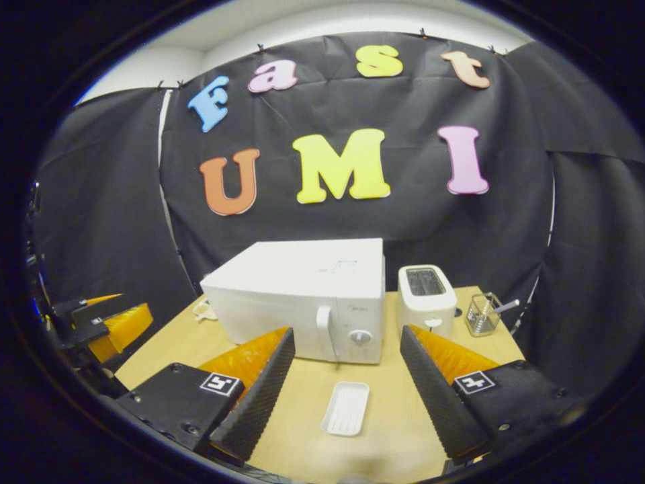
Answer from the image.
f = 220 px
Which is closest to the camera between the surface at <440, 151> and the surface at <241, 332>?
the surface at <241, 332>

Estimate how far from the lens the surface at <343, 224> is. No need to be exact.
about 811 mm

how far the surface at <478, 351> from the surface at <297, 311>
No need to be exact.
about 459 mm

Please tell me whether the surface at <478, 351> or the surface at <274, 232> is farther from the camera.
the surface at <274, 232>

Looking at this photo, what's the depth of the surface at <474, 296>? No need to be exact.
about 461 mm

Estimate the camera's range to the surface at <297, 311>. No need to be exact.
about 382 mm

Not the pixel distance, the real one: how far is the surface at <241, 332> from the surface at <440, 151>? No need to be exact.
about 901 mm

